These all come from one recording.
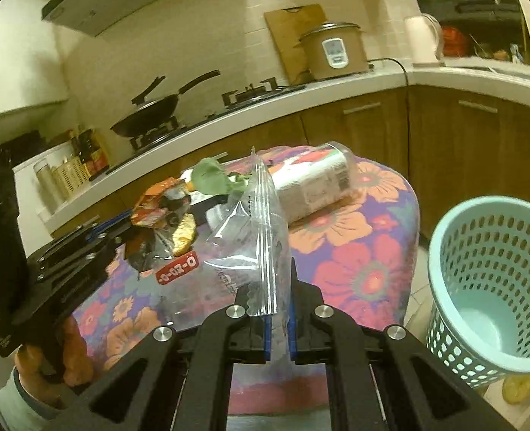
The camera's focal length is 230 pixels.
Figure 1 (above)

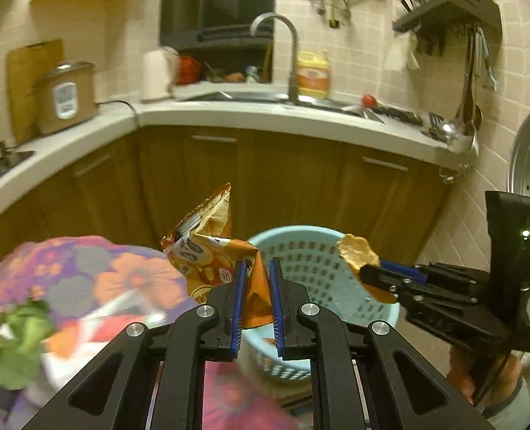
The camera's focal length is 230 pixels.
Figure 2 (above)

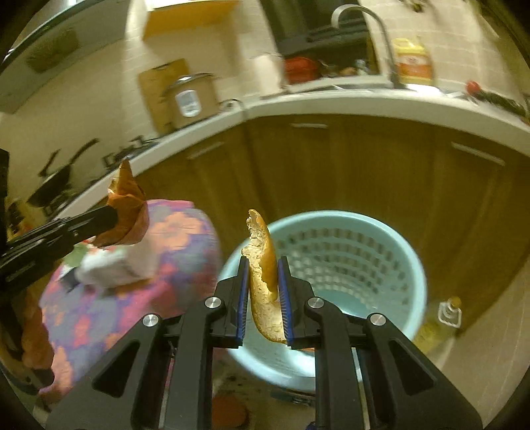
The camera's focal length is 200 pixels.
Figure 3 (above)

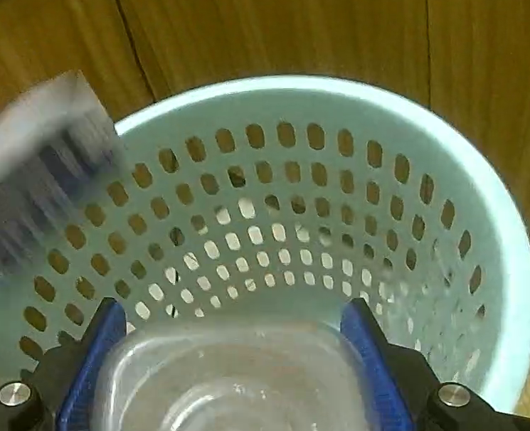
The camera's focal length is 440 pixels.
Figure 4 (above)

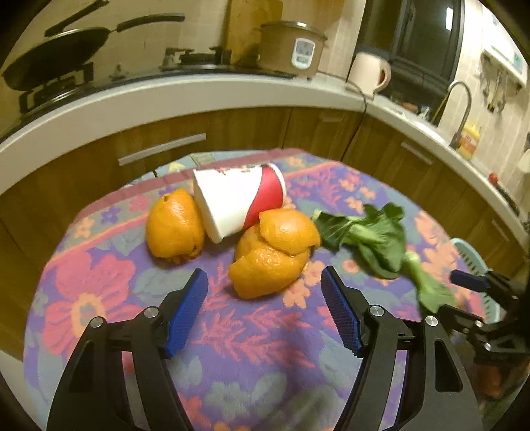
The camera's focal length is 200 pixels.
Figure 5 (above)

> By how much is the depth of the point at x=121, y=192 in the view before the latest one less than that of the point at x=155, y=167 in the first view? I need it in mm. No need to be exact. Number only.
319
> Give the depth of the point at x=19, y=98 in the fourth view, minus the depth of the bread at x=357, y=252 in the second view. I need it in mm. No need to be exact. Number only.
419
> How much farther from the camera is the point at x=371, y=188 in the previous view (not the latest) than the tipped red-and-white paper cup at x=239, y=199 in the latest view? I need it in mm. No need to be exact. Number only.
109
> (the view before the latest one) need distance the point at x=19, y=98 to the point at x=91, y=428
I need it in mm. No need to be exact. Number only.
694
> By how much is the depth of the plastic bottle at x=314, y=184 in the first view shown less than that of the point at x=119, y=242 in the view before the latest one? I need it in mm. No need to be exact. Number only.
46
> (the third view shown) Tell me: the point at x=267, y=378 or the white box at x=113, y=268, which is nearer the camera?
point at x=267, y=378
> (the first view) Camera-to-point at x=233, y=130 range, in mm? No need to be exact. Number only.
588
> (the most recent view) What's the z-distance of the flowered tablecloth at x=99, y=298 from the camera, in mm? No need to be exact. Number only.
118
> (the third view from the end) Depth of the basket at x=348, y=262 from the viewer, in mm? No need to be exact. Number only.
349
